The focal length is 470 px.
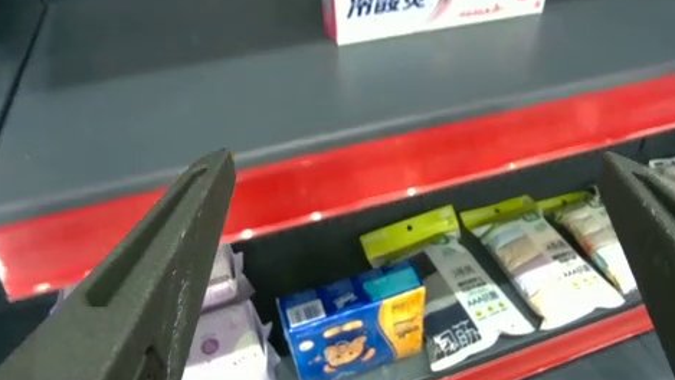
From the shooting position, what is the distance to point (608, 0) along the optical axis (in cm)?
41.5

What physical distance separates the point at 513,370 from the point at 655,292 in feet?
1.96

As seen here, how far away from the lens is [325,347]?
1.794 ft

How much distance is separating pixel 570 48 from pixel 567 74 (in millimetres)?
44

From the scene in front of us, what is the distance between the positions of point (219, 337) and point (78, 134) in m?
0.33

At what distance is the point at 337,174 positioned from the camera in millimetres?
296

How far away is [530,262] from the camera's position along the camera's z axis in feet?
2.23

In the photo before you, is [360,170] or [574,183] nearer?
[360,170]

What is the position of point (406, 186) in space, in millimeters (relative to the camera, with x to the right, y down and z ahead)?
(47, -2, 308)

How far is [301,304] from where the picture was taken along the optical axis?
0.53 m

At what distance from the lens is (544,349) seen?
0.63 meters

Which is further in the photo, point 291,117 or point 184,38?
point 184,38

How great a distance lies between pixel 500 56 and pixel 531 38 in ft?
0.14

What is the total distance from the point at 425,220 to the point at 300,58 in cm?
44.5

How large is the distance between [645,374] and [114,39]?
3.691 feet

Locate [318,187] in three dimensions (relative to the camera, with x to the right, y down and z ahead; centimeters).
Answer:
(-1.0, -0.1, 29.6)

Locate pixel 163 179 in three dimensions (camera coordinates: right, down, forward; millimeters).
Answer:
(-98, -6, 281)

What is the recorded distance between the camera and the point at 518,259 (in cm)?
68.8

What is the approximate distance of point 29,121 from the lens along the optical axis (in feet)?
1.10

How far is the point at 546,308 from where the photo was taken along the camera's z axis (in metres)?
0.63

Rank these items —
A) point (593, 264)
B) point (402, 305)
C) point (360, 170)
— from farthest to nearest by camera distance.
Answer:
point (593, 264), point (402, 305), point (360, 170)

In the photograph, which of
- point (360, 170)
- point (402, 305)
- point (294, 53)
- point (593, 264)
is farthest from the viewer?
point (593, 264)

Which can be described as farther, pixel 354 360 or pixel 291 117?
pixel 354 360
